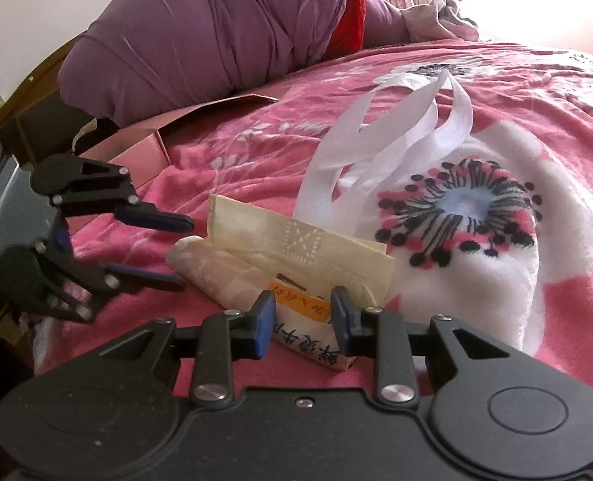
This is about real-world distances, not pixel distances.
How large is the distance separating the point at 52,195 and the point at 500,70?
2.054ft

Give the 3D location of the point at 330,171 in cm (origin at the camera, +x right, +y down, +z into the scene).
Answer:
(2.1, -4.2, 18.9)

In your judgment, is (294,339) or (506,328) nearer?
(506,328)

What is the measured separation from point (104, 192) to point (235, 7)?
619mm

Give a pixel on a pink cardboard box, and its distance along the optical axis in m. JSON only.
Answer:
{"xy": [142, 141], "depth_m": 0.384}

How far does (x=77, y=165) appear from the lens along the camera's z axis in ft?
0.657

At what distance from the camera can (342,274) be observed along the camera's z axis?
0.154 meters

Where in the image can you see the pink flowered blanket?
(514,94)

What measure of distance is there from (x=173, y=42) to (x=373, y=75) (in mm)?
437

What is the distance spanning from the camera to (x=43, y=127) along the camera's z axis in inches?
40.99

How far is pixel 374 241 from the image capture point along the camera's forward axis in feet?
0.587

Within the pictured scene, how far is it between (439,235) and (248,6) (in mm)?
703

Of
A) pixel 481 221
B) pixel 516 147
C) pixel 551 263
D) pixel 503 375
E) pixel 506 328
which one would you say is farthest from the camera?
pixel 516 147

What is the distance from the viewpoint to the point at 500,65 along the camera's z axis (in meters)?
0.419

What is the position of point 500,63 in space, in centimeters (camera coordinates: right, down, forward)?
(38.4, -33.3, 43.4)

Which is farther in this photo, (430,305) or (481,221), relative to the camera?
(481,221)

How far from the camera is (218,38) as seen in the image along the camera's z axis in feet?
1.964

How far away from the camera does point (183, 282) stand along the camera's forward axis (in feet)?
0.684

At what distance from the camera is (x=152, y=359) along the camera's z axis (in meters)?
0.067
